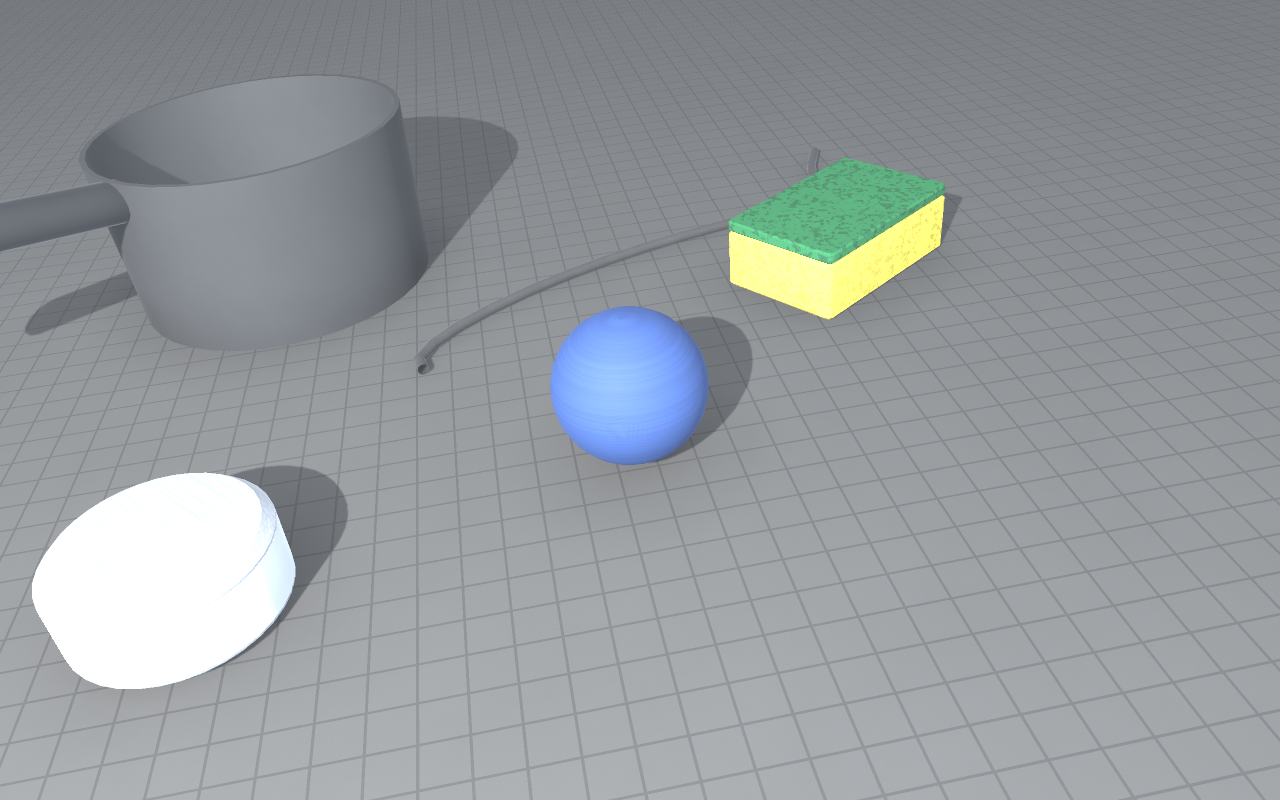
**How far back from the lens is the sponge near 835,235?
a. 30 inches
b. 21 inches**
b

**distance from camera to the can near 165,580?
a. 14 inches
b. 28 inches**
a

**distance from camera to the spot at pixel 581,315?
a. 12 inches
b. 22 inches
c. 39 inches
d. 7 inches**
b

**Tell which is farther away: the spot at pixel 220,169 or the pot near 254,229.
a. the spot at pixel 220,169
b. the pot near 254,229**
a

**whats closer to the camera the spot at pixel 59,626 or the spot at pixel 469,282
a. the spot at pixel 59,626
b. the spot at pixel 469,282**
a

